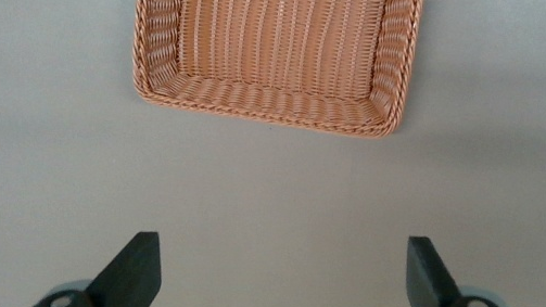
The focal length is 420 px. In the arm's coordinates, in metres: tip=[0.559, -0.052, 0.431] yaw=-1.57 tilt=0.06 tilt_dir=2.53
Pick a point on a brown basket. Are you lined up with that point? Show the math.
Brown basket: pixel (275, 20)
Spot straight below the gripper: (312, 107)
Gap right in the picture ≈ -0.049 m
Gap up in the picture ≈ 0.116 m
Picture right, in the arm's axes = (cos(yaw), sin(yaw)) = (cos(-1.57), sin(-1.57)) = (0.001, -1.000)
Picture up, in the arm's axes = (-sin(yaw), cos(yaw)) = (1.000, 0.001)
Move = gap right × picture right + gap up × picture up = -0.049 × (0.001, -1.000) + 0.116 × (1.000, 0.001) = (0.116, 0.049) m
Goal = tip + move = (0.559, -0.052) + (0.116, 0.049) = (0.675, -0.003) m
Distance to move = √(0.116² + 0.049²) = 0.126 m
Lined up (within 0.02 m)? 0.126 ≥ 0.02, so no
